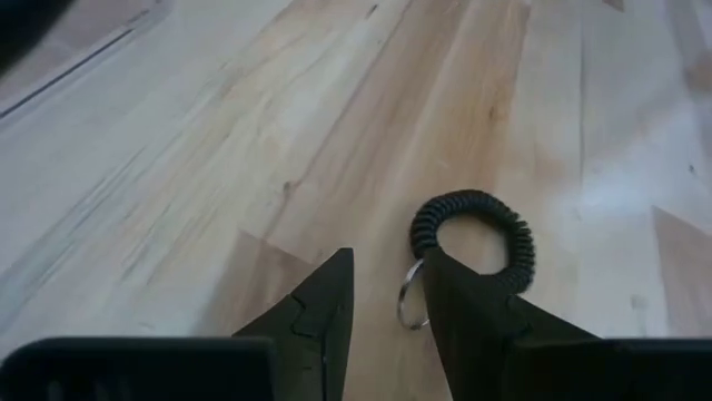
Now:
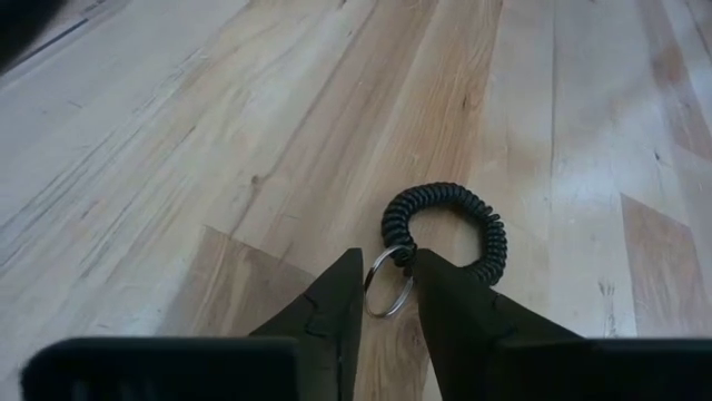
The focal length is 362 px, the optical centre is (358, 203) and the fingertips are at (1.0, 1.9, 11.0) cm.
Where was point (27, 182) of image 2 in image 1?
[75, 184]
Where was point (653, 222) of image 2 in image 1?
[688, 235]
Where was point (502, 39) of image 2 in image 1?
[529, 49]
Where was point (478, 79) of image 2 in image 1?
[505, 90]
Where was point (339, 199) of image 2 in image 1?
[368, 207]
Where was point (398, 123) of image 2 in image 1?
[426, 131]
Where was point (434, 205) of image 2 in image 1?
[462, 214]
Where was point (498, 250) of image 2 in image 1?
[527, 257]
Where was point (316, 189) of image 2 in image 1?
[345, 196]
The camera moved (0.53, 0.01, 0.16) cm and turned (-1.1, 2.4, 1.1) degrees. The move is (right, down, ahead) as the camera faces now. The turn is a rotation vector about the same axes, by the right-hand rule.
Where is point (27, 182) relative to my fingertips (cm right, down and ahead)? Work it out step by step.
Same point in image 1: (75, 184)
Lens distortion: small
With the camera's turn undone = (75, 184) rotated by (1.1, -2.4, -1.1) degrees = (49, 182)
Disparity in x = 49 - 27 = 22 px
Pixels from centre = 49 - 358 = -309 px
Depth = (focal length × move right - pixels from centre × move ahead) / disparity = (362 × 0.53 - (-309) × 0.16) / 22 = (191.86 - (-49.44)) / 22 = 241.3 / 22 = 11.0 cm
Right of the camera ≈ -10.2 cm
Down from the camera ≈ -0.7 cm
From the fingertips = (right, down, depth) - fingertips = (-10.2, -0.7, 11.0) - (1.0, 1.9, 11.0) = (-11.2, -2.6, 0.0) cm
Is that point where the fingertips would close? no
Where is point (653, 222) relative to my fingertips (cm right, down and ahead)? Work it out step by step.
Same point in image 1: (688, 235)
Lens distortion: small
With the camera's turn undone = (688, 235) rotated by (1.1, -2.4, -1.1) degrees = (661, 221)
Disparity in x = 661 - 653 = 8 px, too small to triangulate
Estimated depth ≈ 19.0 cm
Right of the camera ≈ 15.8 cm
Down from the camera ≈ 1.0 cm
From the fingertips = (right, down, depth) - fingertips = (15.8, 1.0, 19.0) - (1.0, 1.9, 11.0) = (14.8, -0.9, 8.0) cm
Is that point where the fingertips would close? no
